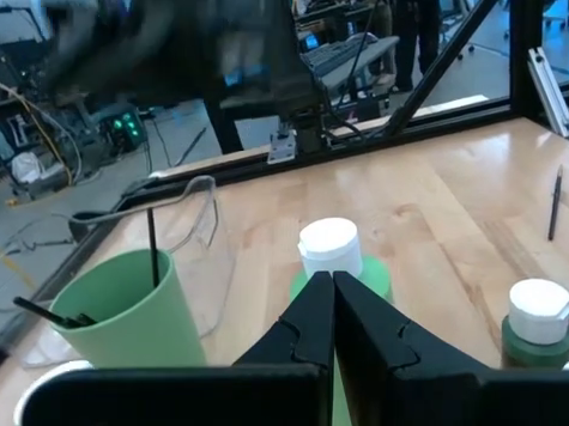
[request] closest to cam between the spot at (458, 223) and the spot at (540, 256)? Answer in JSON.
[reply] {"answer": "spot at (540, 256)"}
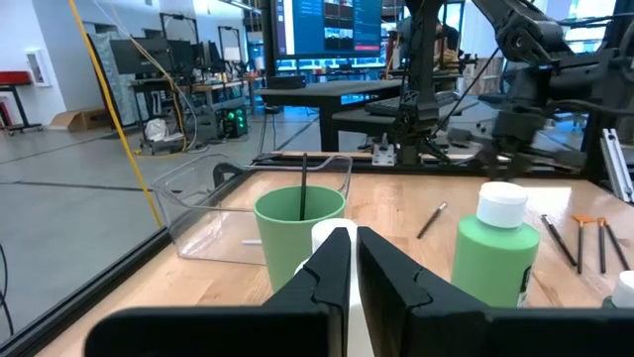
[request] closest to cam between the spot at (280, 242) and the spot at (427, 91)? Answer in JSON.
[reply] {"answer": "spot at (280, 242)"}
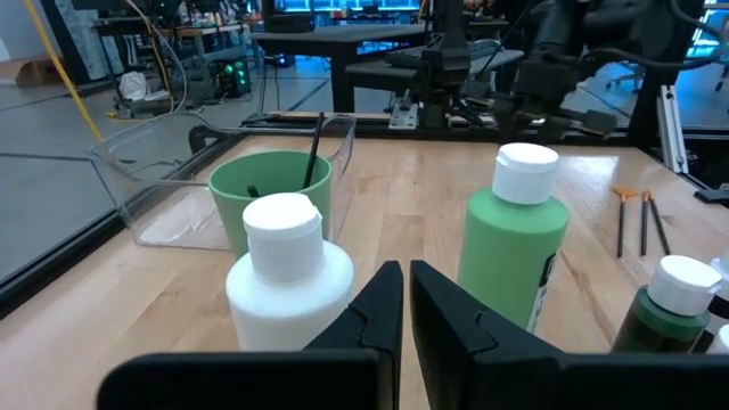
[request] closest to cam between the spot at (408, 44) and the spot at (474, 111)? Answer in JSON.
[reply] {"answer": "spot at (474, 111)"}
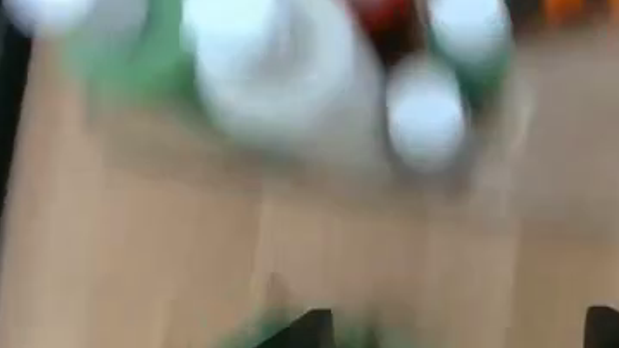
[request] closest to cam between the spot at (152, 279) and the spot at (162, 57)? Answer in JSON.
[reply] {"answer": "spot at (162, 57)"}
